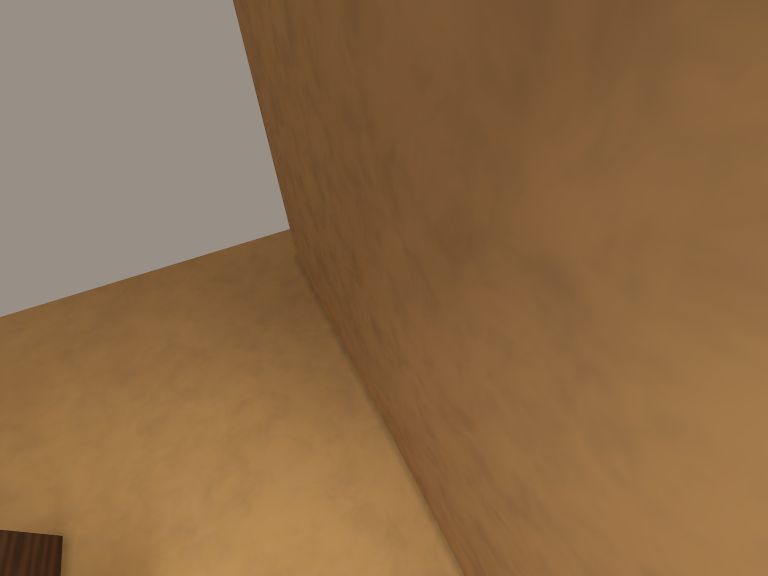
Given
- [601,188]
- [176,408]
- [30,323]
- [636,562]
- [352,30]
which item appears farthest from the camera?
[30,323]

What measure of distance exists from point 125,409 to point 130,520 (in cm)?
57.0

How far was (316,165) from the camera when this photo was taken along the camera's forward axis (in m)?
1.204

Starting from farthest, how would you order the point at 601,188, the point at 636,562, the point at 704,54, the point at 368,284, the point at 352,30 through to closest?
the point at 368,284 → the point at 352,30 → the point at 636,562 → the point at 601,188 → the point at 704,54

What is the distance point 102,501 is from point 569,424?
2.078 metres

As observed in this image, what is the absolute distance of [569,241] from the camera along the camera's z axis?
380mm

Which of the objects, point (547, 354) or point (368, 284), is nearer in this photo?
point (547, 354)

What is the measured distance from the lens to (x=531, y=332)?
49.2 centimetres

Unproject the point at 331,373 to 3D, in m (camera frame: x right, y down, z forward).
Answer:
(-0.315, 0.512, 1.999)

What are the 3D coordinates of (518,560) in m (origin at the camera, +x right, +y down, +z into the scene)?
(0.339, 0.687, 0.842)

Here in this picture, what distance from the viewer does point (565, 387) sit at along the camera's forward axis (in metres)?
0.470

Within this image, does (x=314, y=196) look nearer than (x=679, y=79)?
No

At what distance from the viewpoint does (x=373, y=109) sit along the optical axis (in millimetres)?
679

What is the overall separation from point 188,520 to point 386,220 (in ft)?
5.497

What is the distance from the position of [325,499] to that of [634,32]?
185.4 cm

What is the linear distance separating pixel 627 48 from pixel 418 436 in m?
1.271

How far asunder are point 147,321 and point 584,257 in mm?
2575

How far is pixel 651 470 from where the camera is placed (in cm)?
39.1

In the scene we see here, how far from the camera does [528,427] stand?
588 millimetres

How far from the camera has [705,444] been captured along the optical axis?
1.066 ft

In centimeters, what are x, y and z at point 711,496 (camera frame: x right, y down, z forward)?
(33.2, 21.1, 33.8)

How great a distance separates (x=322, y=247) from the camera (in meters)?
1.629

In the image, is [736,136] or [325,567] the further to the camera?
[325,567]
